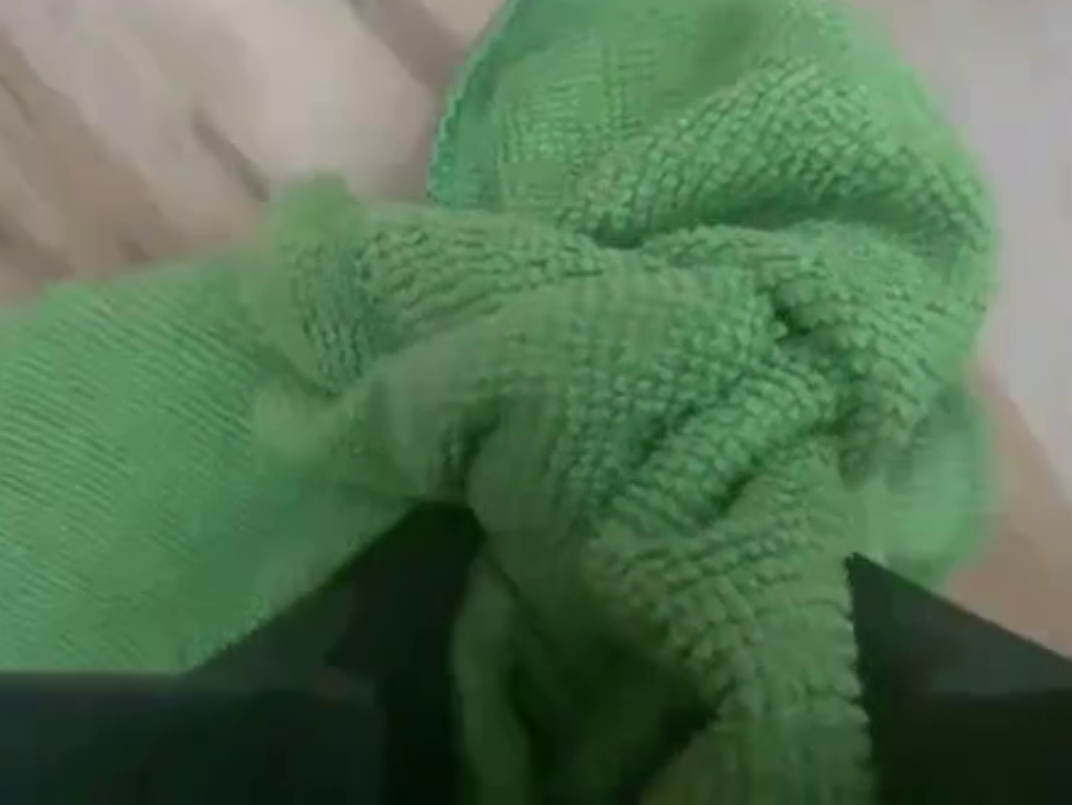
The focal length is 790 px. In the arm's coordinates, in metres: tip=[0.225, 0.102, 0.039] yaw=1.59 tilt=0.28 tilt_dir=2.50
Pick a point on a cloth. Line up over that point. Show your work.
Cloth: at (701, 502)
Going straight down, the gripper lands at: (582, 506)
Offset right in the image ≈ 0.004 m
Offset up in the image ≈ 0.010 m
Image right, in the arm's axes = (cos(yaw), sin(yaw)) = (cos(1.59), sin(1.59)) = (-0.019, 1.000)
Image up, in the arm's axes = (-sin(yaw), cos(yaw)) = (-1.000, -0.019)
Move = offset right × image right + offset up × image up = 0.004 × (-0.019, 1.000) + 0.010 × (-1.000, -0.019) = (-0.010, 0.004) m
New position = tip + move = (0.225, 0.102) + (-0.010, 0.004) = (0.215, 0.106) m
Distance to move = √((-0.010)² + 0.004²) = 0.011 m
Lined up already (within 0.02 m)? 0.011 < 0.02, so yes
